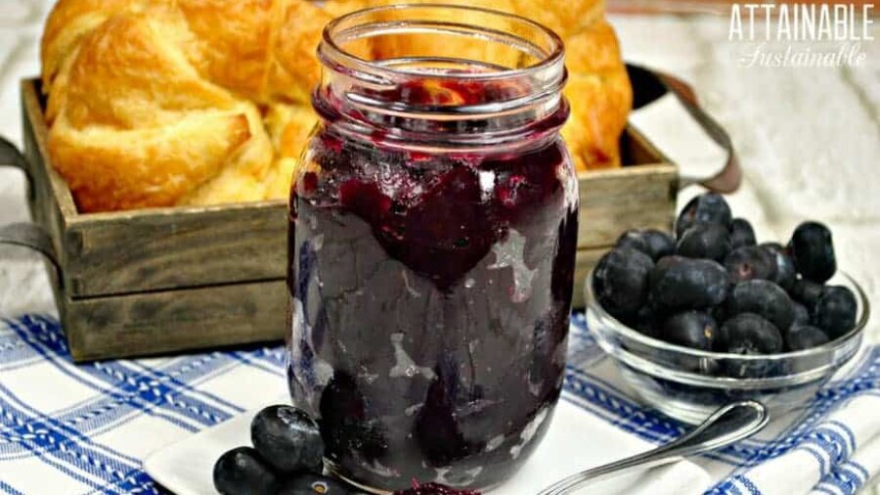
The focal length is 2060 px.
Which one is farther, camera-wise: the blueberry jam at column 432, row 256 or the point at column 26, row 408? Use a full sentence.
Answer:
Comparing how far the blueberry jam at column 432, row 256 and the point at column 26, row 408 are from the camera, the farther is the point at column 26, row 408.
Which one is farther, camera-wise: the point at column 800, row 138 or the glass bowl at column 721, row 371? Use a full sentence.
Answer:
Comparing how far the point at column 800, row 138 and the glass bowl at column 721, row 371 are from the camera, the farther is the point at column 800, row 138.
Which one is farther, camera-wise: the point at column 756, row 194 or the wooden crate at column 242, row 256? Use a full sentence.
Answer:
Comparing how far the point at column 756, row 194 and the wooden crate at column 242, row 256 are from the camera, the farther is the point at column 756, row 194.
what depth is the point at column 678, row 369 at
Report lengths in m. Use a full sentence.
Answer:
The estimated depth of the point at column 678, row 369 from the camera is 0.645 metres.
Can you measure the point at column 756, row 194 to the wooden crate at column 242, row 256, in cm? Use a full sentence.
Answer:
The real-world distance between the point at column 756, row 194 and the wooden crate at column 242, row 256 is approximately 26.3 centimetres.
